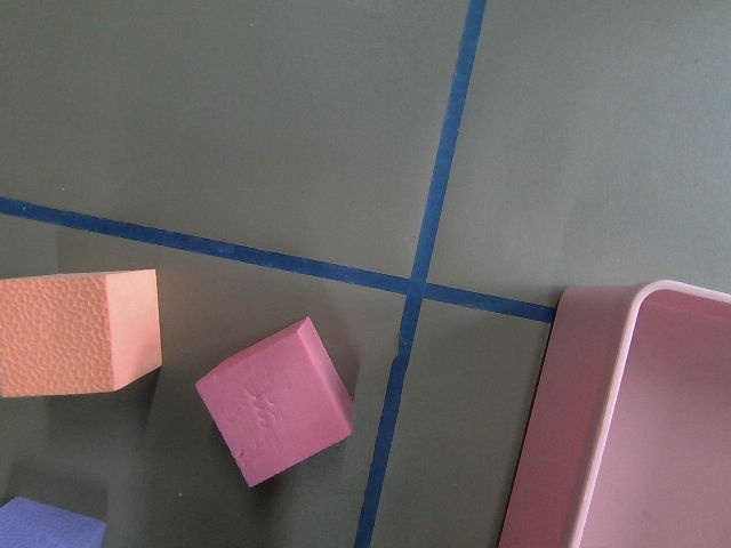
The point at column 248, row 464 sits 0.273 m from the camera.
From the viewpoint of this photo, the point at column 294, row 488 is 0.335 m away.
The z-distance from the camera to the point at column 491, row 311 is 0.328 m.
